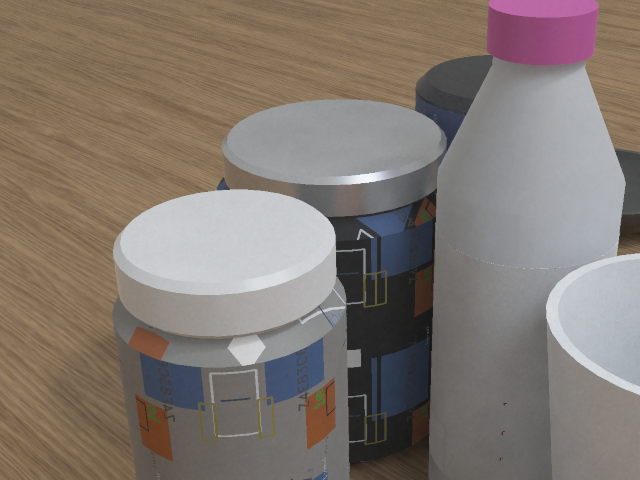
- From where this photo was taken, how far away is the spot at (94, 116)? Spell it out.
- Twenty-eight inches.
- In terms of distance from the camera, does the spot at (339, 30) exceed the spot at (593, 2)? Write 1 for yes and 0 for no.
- 1
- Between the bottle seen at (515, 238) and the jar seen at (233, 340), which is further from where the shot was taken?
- The bottle.
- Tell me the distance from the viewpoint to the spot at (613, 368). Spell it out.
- Eleven inches.
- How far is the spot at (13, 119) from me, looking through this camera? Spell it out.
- Twenty-eight inches.
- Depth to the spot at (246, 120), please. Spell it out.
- Fourteen inches.
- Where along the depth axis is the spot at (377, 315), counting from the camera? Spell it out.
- Thirteen inches.
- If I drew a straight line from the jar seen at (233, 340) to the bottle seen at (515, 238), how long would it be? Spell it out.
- Four inches.
